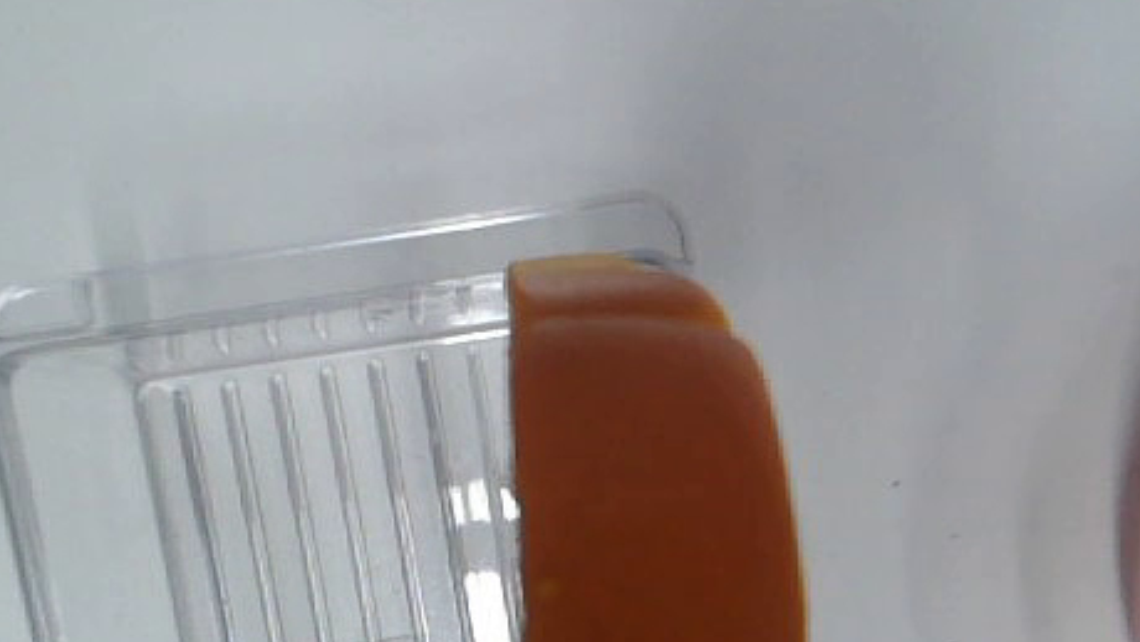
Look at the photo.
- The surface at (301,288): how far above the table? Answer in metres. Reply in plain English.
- Its height is 0.046 m.
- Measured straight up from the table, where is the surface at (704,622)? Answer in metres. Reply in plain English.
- Its height is 0.204 m.
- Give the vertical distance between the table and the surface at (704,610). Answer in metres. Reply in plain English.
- It's 0.203 m up.
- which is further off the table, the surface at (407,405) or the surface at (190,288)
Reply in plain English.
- It's the surface at (190,288).
